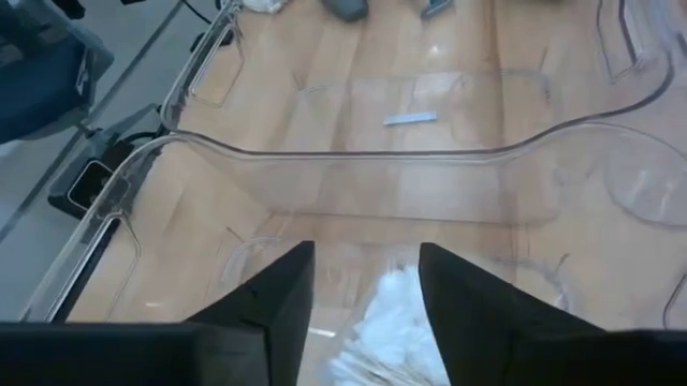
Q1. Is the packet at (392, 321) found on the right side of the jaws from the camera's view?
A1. Yep

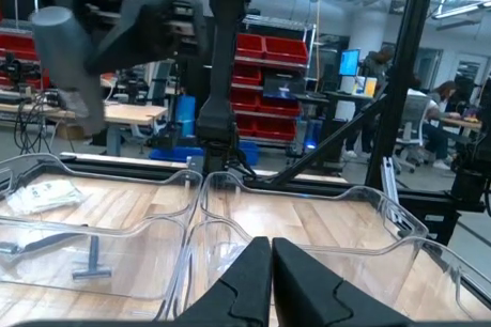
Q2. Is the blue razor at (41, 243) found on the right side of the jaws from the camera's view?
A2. Nope

